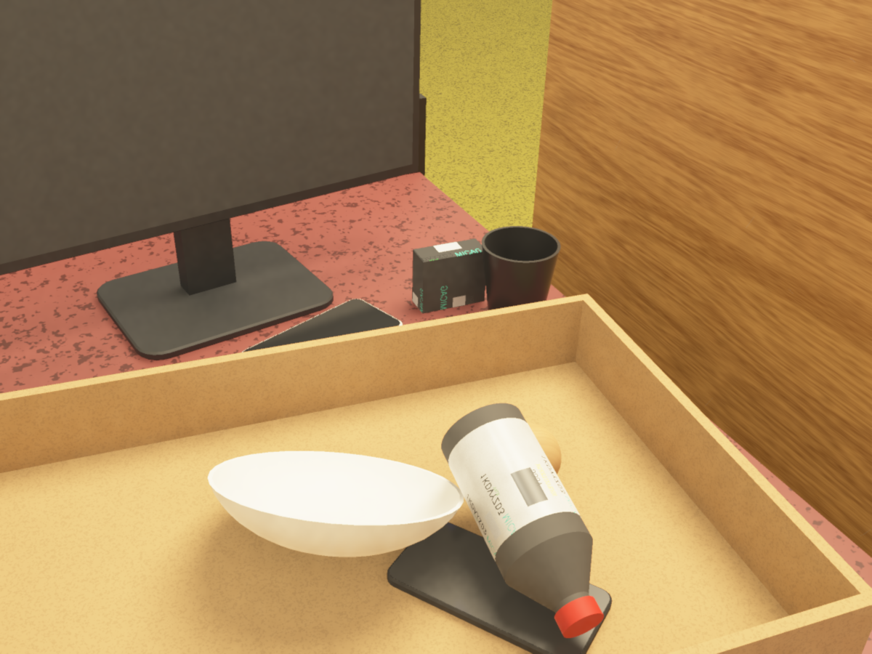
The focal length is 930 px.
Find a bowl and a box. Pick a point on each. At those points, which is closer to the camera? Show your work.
Bowl: pixel (334, 500), depth ≈ 75.2 cm
Box: pixel (447, 275), depth ≈ 99.3 cm
Depths: 75.2 < 99.3
Closer: bowl
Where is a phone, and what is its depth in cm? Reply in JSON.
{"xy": [482, 593], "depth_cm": 66.7}
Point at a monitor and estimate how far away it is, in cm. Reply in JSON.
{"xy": [196, 144], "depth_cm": 92.0}
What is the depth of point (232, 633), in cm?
64.2
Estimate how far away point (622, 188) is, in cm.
125.1
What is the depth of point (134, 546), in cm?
70.8
